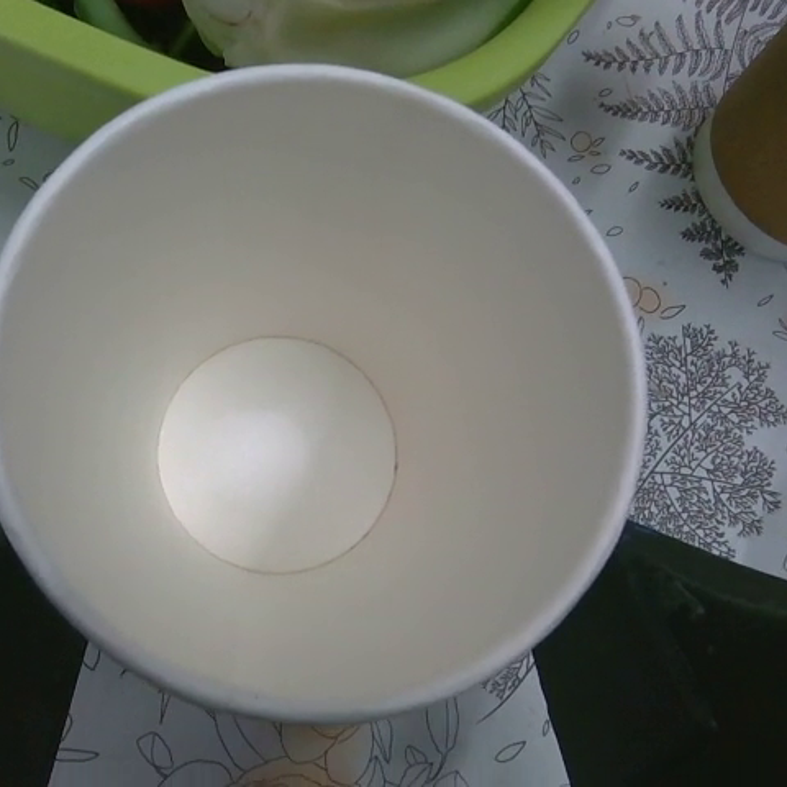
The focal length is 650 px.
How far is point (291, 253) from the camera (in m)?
0.122
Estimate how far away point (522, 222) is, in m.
0.096
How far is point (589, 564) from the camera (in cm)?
8.0
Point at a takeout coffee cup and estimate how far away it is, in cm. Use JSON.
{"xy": [312, 392], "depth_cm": 14.6}
